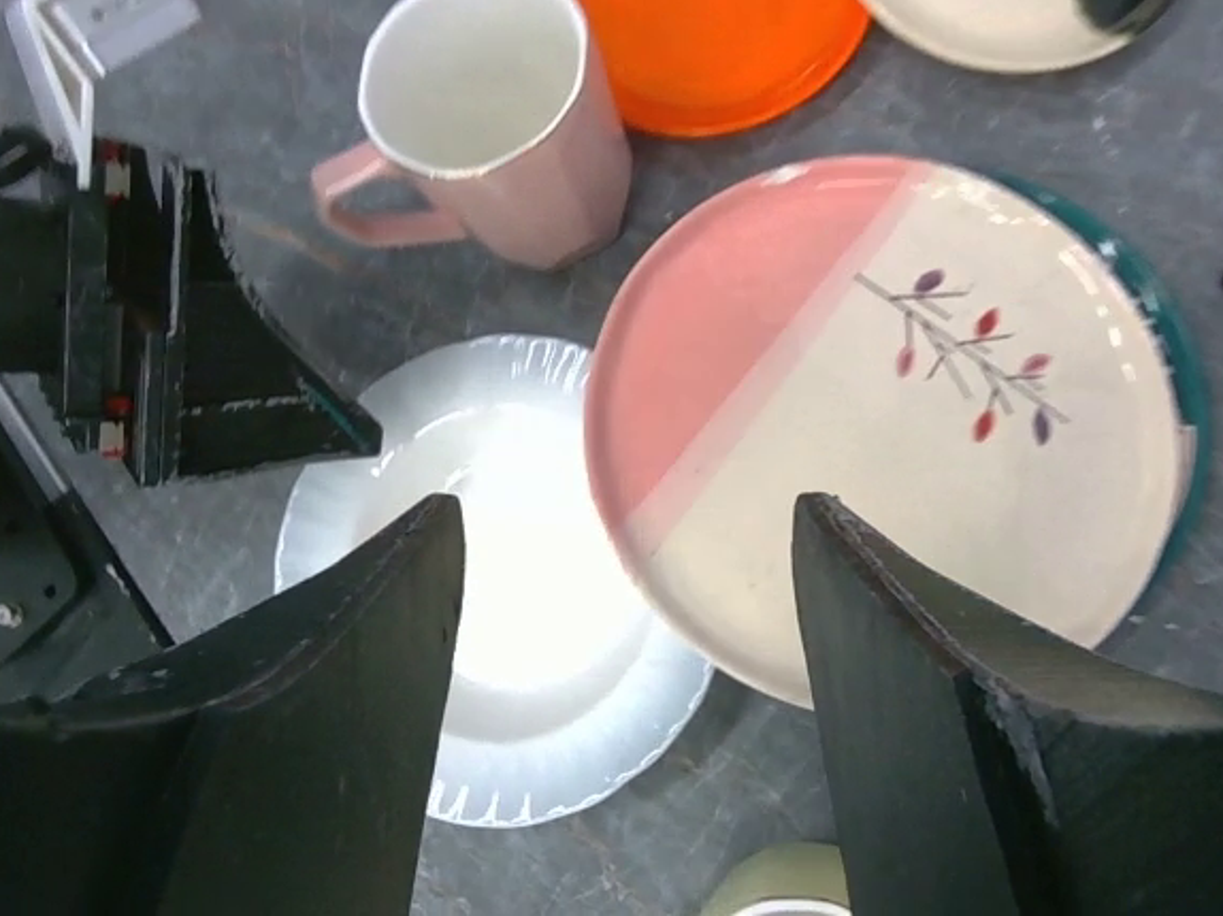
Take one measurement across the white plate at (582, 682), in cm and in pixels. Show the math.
True size ≈ 18.1 cm
Opposite edges: (394, 373), (566, 814)
Apparent size = √((566 − 394)² + (814 − 373)²) = 473 px
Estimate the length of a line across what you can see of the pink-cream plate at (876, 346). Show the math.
True size ≈ 20.8 cm
Opposite edges: (590, 480), (1161, 357)
Apparent size = √((1161 − 590)² + (480 − 357)²) = 584 px
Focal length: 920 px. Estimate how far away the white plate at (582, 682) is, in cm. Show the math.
Distance = focal length × true size ÷ apparent size = 920 × 18.1 ÷ 473 = 35.2 cm
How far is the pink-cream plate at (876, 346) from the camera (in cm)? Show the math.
Distance = focal length × true size ÷ apparent size = 920 × 20.8 ÷ 584 = 32.8 cm
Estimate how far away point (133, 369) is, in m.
0.28
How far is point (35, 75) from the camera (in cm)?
28.0
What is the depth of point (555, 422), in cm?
36.7
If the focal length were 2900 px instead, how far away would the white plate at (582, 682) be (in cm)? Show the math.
Distance = focal length × true size ÷ apparent size = 2900 × 18.1 ÷ 473 = 111.0 cm
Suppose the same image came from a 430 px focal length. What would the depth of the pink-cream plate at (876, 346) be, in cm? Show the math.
Distance = focal length × true size ÷ apparent size = 430 × 20.8 ÷ 584 = 15.3 cm
